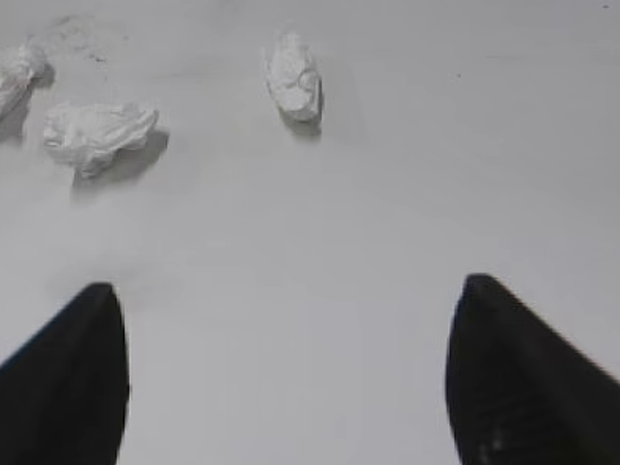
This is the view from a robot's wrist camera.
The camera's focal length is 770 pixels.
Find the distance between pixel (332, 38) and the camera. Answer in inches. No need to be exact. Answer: Somewhere near 19 in.
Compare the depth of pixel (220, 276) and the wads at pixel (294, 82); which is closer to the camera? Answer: Pixel (220, 276).
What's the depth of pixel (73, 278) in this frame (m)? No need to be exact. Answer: It's roughly 0.38 m from the lens.
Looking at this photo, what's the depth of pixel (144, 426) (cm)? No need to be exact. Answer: Somewhere near 34 cm.
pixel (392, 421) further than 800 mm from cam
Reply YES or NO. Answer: NO
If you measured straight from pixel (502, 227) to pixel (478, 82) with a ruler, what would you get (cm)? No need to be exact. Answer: The distance is about 11 cm.
